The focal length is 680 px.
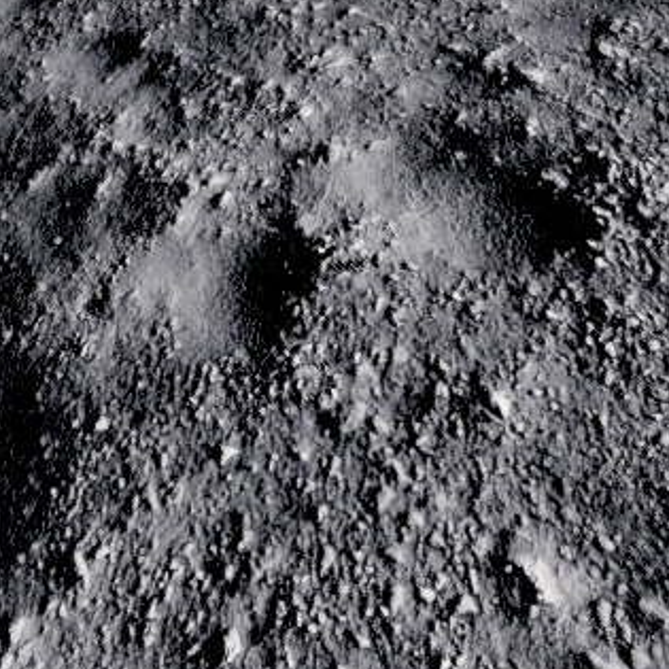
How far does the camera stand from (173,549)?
2.02 metres

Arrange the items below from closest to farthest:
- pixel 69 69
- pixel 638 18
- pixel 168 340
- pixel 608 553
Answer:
pixel 608 553
pixel 168 340
pixel 638 18
pixel 69 69

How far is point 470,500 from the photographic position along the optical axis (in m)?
1.97

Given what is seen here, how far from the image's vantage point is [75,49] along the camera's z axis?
4.26 meters

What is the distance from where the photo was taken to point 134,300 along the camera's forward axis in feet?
9.03

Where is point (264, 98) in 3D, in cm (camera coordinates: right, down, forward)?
(-37, -117, 352)

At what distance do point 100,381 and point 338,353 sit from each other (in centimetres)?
90

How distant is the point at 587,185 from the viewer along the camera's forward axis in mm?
2724

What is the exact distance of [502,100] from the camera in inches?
124

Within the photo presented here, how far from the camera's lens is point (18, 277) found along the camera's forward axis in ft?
9.78

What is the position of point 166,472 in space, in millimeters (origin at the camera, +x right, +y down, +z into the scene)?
(-564, 465, 2200)

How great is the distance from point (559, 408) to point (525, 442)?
0.16m

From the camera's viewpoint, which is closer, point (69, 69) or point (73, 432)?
point (73, 432)

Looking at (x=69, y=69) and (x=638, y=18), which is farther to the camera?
(x=69, y=69)

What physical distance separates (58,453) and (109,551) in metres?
0.46

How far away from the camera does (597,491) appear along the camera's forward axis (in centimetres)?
193

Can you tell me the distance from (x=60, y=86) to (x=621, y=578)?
12.6ft

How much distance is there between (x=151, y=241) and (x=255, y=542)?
1.53 meters

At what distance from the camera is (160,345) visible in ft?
8.43

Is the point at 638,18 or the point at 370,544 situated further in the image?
the point at 638,18

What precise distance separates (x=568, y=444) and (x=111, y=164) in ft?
8.34

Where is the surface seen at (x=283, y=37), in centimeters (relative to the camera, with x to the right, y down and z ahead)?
(-30, -161, 387)

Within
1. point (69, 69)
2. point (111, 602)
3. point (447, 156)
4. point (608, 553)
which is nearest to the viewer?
point (608, 553)
